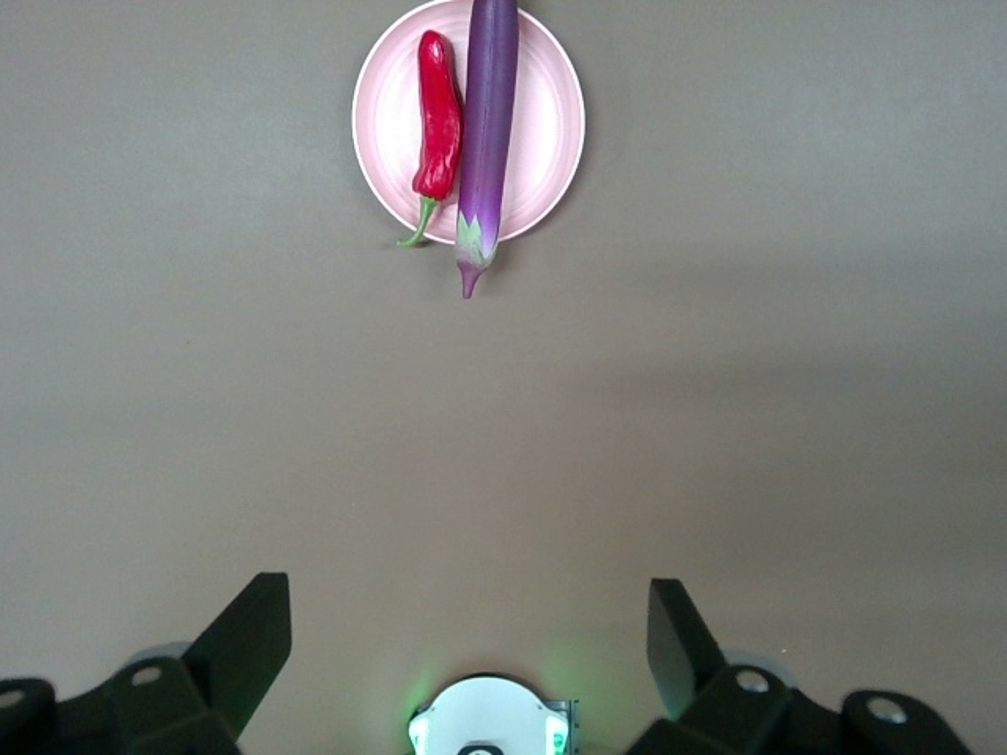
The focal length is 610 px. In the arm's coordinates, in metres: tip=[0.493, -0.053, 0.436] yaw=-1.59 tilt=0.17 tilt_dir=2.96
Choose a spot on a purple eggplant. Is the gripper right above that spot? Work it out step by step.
Purple eggplant: pixel (491, 82)
Spot straight below the gripper: (509, 333)
Gap right in the picture ≈ -0.009 m
Gap up in the picture ≈ 0.212 m
Picture right, in the arm's axes = (cos(yaw), sin(yaw)) = (cos(-1.59), sin(-1.59)) = (-0.019, -1.000)
Picture up, in the arm's axes = (-sin(yaw), cos(yaw)) = (1.000, -0.019)
Move = gap right × picture right + gap up × picture up = -0.009 × (-0.019, -1.000) + 0.212 × (1.000, -0.019) = (0.212, 0.005) m
Goal = tip + move = (0.493, -0.053) + (0.212, 0.005) = (0.705, -0.048) m
Distance to move = √(0.212² + 0.005²) = 0.212 m
Lined up (within 0.02 m)? 0.212 ≥ 0.02, so no
